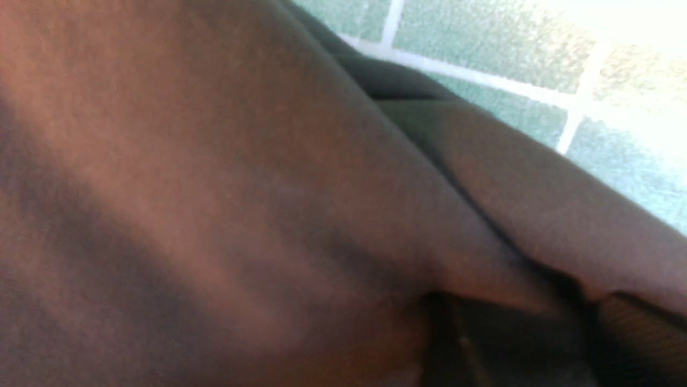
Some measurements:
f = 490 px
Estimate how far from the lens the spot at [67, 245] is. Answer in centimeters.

Roughly 11.6 cm.

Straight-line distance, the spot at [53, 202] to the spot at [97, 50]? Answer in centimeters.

About 3.8 cm.

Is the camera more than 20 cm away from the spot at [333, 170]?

No.

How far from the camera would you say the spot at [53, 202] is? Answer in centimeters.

11.4 cm, roughly.

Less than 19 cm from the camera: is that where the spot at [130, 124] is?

Yes.

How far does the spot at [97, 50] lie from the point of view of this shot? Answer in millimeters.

It's 103 mm away.

